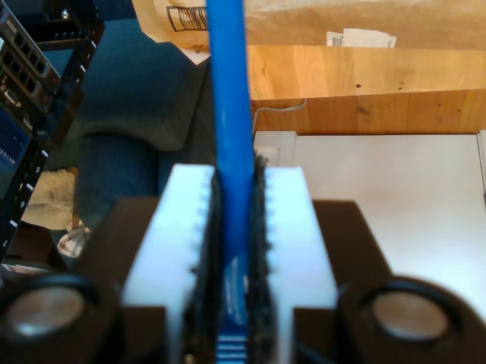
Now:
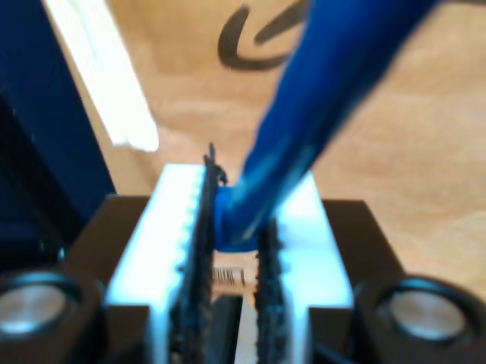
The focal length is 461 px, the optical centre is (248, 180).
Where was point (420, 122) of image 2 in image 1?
out of view
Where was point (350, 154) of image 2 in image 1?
out of view
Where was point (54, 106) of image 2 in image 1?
out of view
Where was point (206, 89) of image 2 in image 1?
out of view
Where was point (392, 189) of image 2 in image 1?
out of view
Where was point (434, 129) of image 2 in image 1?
out of view
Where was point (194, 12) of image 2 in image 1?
out of view
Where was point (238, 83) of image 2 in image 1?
out of view
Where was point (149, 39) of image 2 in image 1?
out of view
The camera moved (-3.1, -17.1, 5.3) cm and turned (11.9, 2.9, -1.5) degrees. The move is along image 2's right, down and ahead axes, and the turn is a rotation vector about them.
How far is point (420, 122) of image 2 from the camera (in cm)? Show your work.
Match in image 1: out of view, so can't triangulate
Depth ≈ 36.7 cm
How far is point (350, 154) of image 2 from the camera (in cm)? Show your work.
Match in image 1: out of view, so can't triangulate
Depth ≈ 40.2 cm
